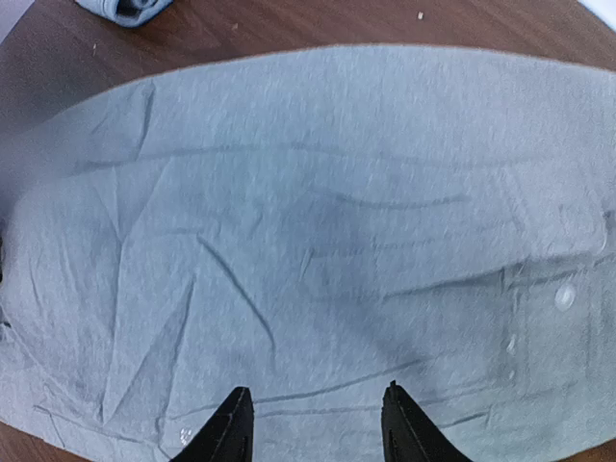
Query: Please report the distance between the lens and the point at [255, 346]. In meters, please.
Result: 0.155
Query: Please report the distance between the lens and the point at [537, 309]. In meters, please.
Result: 0.137
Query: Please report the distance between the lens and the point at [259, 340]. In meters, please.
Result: 0.155
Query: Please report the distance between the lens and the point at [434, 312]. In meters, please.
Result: 0.146
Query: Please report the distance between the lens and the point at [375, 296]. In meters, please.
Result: 0.151
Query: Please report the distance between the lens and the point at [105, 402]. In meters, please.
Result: 0.154
